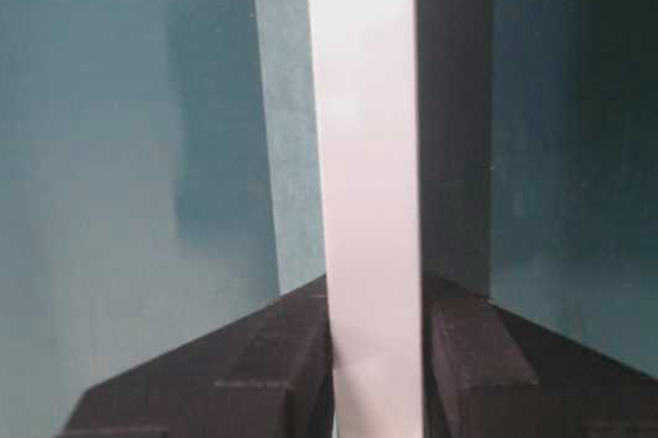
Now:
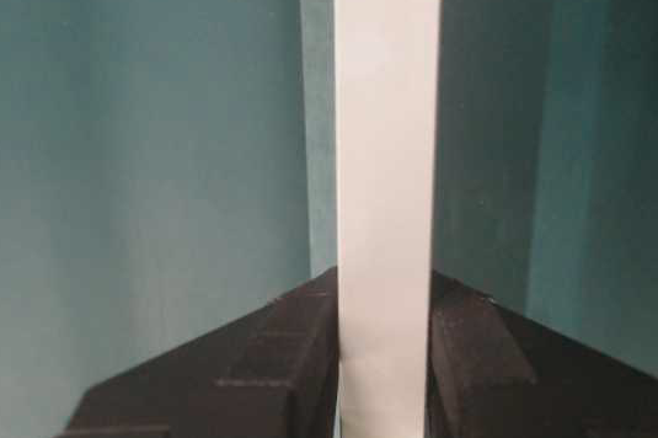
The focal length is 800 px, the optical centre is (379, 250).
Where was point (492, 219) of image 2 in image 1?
[508, 199]
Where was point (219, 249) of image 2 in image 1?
[165, 256]
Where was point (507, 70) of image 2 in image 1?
[516, 1]
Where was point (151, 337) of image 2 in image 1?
[87, 376]
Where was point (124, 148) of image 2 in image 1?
[38, 130]
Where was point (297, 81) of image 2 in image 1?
[249, 31]
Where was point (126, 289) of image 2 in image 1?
[50, 315]
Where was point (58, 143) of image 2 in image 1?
out of view
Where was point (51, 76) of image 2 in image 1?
out of view
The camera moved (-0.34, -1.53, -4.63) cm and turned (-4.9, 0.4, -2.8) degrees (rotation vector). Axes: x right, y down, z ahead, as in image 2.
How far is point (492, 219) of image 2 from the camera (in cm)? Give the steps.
In image 1: (508, 199)
Lens distortion: small
Without the rotation = (508, 199) rotated by (4.9, -0.4, 2.8) degrees = (507, 136)
Disparity in y = 136 - 219 = -83 px
Pixels from centre = 136 - 250 = -114 px
Depth = (focal length * move down - pixels from centre * move ahead) / disparity = (800 * (-1.53) - (-114) * (-4.63)) / (-83) = (-1224 - 527.82) / (-83) = -1751.82 / (-83) = 21.1 cm
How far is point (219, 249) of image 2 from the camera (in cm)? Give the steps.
In image 1: (165, 256)
Lens distortion: small
Without the rotation = (165, 256) rotated by (4.9, -0.4, 2.8) degrees = (160, 177)
Disparity in y = 177 - 249 = -72 px
Pixels from centre = 177 - 250 = -73 px
Depth = (focal length * move down - pixels from centre * move ahead) / disparity = (800 * (-1.53) - (-73) * (-4.63)) / (-72) = (-1224 - 337.99) / (-72) = -1561.99 / (-72) = 21.7 cm
